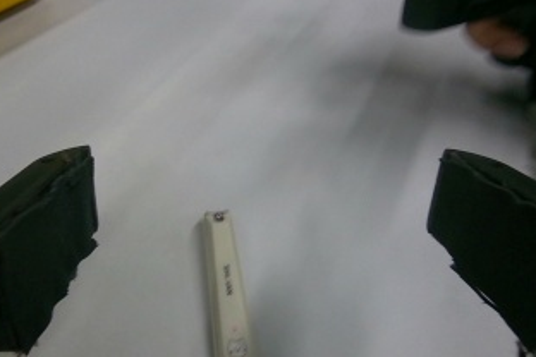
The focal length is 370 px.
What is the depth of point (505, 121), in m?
0.245
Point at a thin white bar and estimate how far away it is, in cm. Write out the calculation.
Position in the image: (224, 284)
Endpoints: (206, 286), (242, 282)
Size in pixels = √((242 − 206)² + (286 − 282)²) = 36 px
True size ≈ 1.5 cm
Depth = focal length × true size / size in pixels = 370 × 1.5 / 36 = 15.4 cm
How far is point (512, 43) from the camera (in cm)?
20.5
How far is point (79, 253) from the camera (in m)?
0.088
